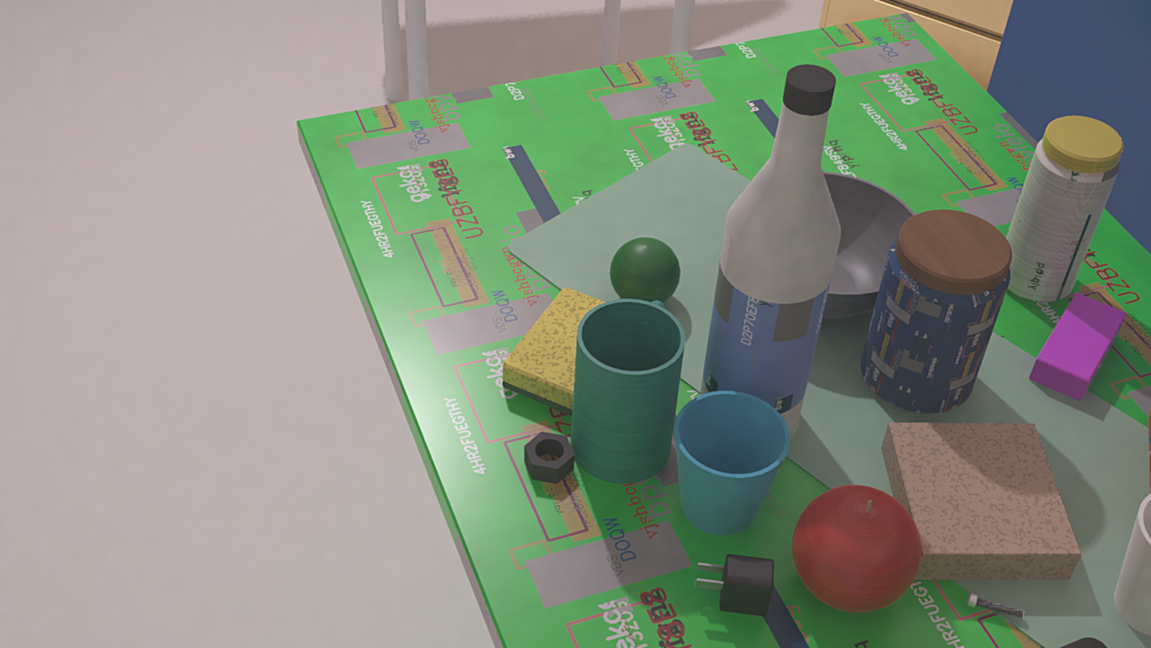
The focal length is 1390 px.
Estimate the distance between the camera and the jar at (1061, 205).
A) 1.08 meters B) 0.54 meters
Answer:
A
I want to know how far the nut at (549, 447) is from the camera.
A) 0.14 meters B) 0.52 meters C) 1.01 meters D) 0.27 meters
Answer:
C
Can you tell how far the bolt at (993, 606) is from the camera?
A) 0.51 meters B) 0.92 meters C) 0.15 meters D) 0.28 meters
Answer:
B
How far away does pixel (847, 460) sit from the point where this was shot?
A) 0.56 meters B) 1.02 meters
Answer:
B
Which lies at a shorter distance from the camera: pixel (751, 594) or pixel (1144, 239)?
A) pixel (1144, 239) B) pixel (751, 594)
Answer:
B
